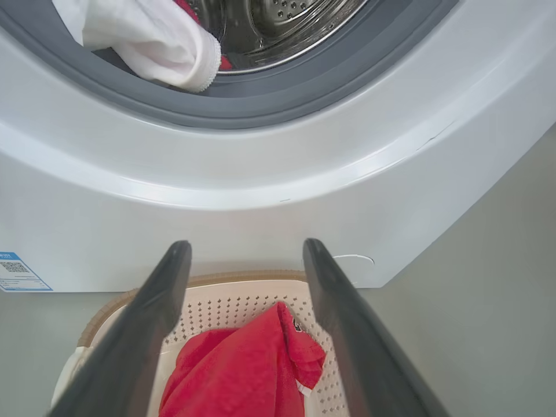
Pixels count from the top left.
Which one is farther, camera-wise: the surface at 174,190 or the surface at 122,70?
the surface at 174,190

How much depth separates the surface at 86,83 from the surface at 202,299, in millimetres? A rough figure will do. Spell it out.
one hundred forty-seven millimetres

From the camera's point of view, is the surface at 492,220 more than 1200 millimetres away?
no

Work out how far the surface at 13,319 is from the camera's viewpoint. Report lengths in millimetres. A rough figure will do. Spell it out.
three hundred sixty-one millimetres

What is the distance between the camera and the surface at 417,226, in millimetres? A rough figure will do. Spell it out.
three hundred sixty millimetres

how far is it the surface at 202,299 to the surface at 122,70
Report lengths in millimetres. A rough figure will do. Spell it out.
two hundred fifty-nine millimetres

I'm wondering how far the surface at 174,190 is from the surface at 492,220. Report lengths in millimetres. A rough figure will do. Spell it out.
seven hundred sixty-seven millimetres

